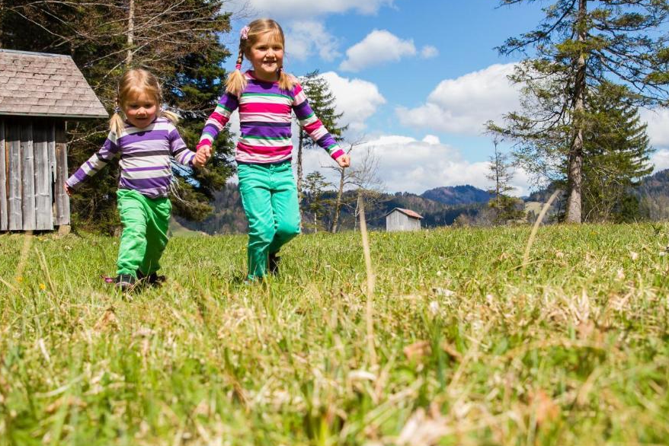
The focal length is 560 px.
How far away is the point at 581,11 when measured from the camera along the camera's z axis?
77.4 feet

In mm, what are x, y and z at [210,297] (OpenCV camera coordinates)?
(-631, 378, 2870)

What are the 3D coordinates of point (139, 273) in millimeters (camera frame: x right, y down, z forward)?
(-1722, 446, 4968)

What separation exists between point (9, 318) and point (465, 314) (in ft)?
7.62

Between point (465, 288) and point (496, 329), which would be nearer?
point (496, 329)

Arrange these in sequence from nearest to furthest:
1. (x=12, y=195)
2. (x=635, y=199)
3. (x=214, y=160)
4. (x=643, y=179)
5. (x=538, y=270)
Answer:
(x=538, y=270) < (x=12, y=195) < (x=214, y=160) < (x=643, y=179) < (x=635, y=199)

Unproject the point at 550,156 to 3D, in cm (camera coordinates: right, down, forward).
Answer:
(980, -302, 2520)

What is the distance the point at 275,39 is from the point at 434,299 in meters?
2.74

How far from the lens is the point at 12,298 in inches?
130

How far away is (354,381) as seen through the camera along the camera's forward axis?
1.62 m

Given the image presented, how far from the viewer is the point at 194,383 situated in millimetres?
1729

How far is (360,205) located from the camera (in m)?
1.46

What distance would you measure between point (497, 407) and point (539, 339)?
0.55 metres

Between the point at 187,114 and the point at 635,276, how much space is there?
2955 centimetres

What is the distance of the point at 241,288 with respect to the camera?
12.1 ft

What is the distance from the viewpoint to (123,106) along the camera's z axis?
15.5 feet

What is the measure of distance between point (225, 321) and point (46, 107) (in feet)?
51.5

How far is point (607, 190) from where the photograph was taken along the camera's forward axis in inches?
1775

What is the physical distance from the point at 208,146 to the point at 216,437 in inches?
125

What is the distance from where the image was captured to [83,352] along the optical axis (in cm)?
216

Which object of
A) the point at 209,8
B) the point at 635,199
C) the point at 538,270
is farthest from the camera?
the point at 635,199

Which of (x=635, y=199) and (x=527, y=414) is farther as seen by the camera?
(x=635, y=199)

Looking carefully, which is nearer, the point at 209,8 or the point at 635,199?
the point at 209,8
